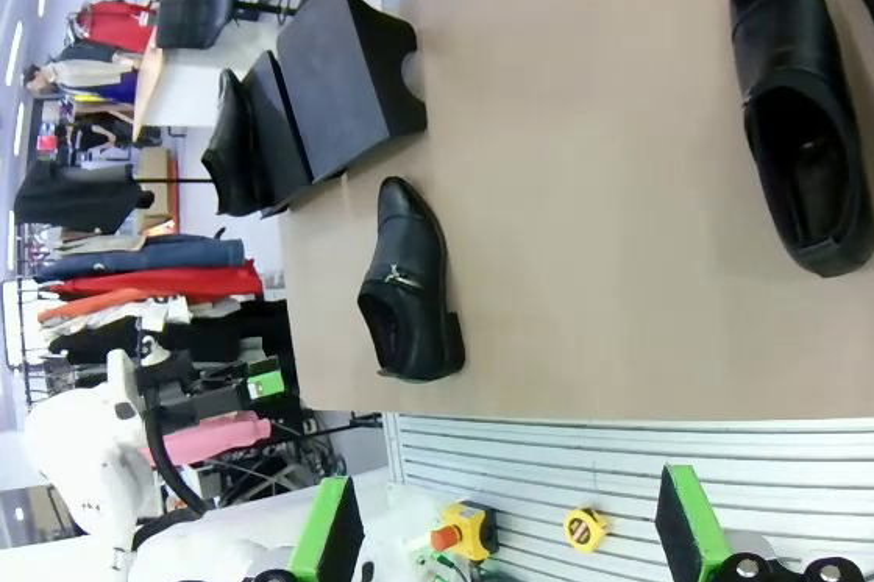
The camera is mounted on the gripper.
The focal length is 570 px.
[request] Please check if the glossy black leather shoe near <414, 330>'s width goes beyond 19cm. Format: JSON
[reply] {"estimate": false}
[request] What is the true 3D distance from the glossy black leather shoe near <414, 330> to the yellow tape measure near <584, 525>? [centimeters] Format: JSON
[reply] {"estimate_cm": 35.2}
